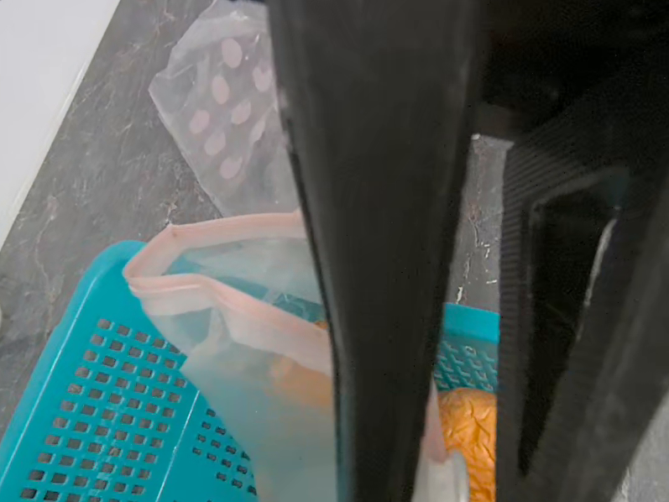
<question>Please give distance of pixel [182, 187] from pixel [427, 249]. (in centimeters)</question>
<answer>Roughly 54 centimeters in a straight line.</answer>
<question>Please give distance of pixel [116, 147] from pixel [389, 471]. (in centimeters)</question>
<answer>Roughly 64 centimeters in a straight line.</answer>
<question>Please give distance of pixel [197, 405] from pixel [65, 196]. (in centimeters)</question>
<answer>Roughly 32 centimeters in a straight line.</answer>
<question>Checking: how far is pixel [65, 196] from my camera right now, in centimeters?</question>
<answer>66 centimeters.</answer>
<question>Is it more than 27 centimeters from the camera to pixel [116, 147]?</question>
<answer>yes</answer>
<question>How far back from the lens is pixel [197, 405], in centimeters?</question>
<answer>About 46 centimeters.</answer>
